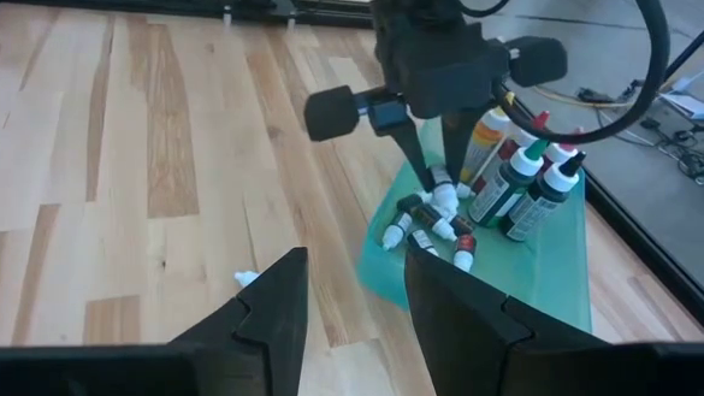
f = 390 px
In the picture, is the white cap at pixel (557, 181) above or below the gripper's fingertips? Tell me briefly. The white cap at pixel (557, 181) appears above the gripper's fingertips in the picture.
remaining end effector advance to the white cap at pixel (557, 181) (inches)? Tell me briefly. I'd say 10.2 in.
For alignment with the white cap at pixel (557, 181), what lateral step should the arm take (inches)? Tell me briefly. That's 8.6 in right.
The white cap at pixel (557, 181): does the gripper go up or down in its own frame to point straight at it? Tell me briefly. Move the gripper down.
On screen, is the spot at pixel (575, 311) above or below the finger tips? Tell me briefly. In the frame, the spot at pixel (575, 311) is below the finger tips.
